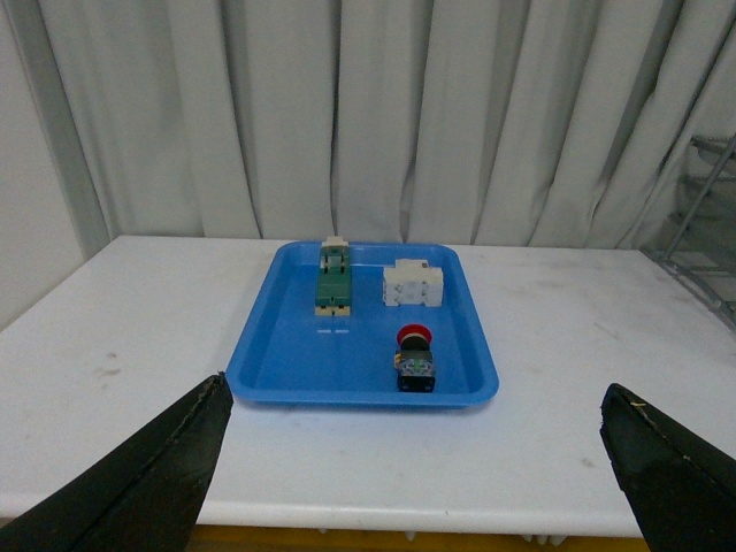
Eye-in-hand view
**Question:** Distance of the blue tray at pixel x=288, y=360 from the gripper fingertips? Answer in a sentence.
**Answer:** The gap between the jaw tips and the blue tray at pixel x=288, y=360 is about 422 mm.

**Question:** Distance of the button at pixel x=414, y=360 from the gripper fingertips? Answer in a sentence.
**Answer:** The gap between the jaw tips and the button at pixel x=414, y=360 is about 366 mm.

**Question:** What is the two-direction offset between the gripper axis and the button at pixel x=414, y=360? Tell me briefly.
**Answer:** It's 39 mm to the right and 229 mm down.

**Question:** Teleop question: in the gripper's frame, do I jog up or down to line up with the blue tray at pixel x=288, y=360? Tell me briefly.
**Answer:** Shift down.

